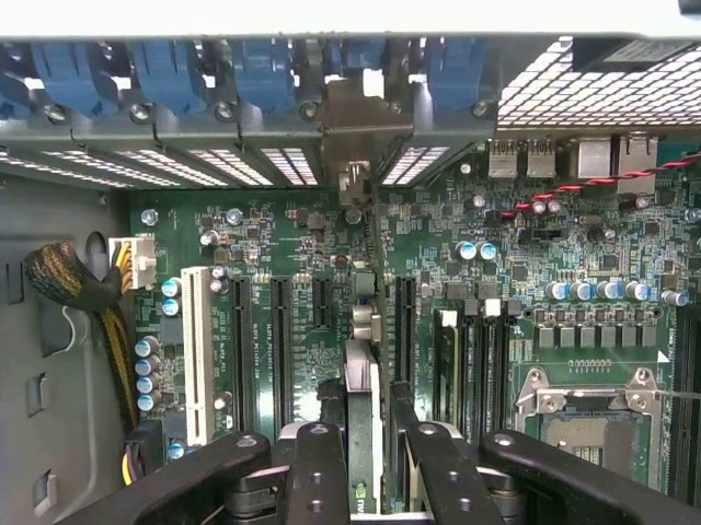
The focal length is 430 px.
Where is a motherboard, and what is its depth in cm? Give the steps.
Location: (529, 319)
Endpoints: (136, 294), (675, 328)
Size in pixels = √((675 − 136)² + (328 − 294)²) = 540 px
Real size ≈ 27.5 cm
Depth = focal length × real size ÷ size in pixels = 430 × 27.5 ÷ 540 = 21.9 cm
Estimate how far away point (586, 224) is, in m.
0.215
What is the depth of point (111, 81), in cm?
9.6
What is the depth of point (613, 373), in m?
0.220
